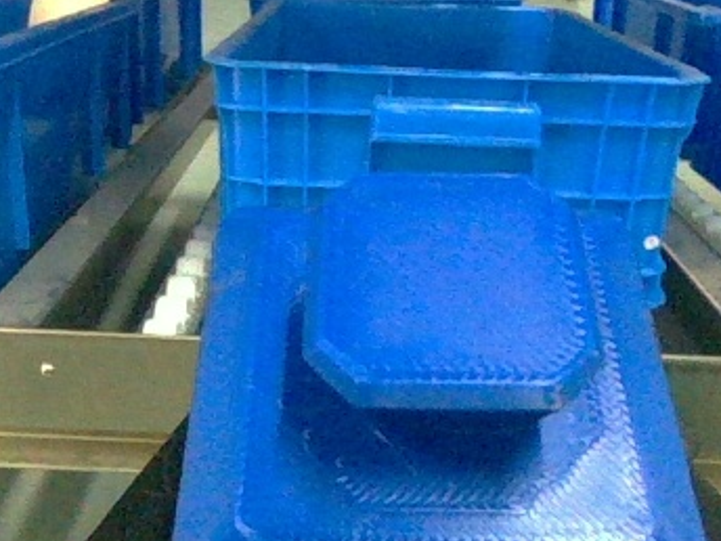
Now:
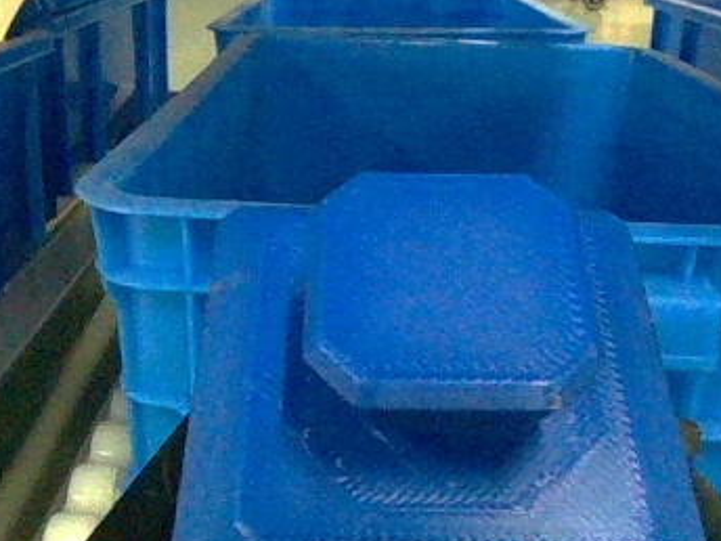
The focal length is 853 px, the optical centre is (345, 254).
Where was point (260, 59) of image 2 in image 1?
[284, 18]
